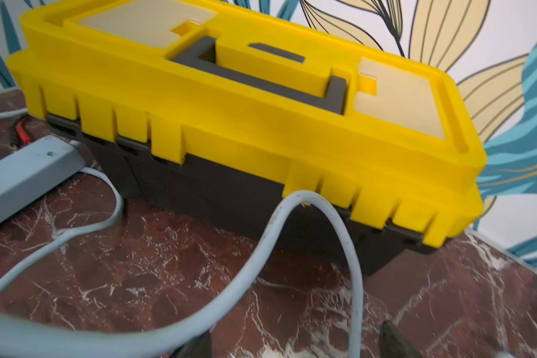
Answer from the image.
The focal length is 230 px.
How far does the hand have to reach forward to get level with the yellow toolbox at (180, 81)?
10.2 cm
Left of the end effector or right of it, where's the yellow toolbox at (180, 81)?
left
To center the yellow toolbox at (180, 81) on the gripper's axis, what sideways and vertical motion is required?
7.5 cm left, then 8.6 cm up
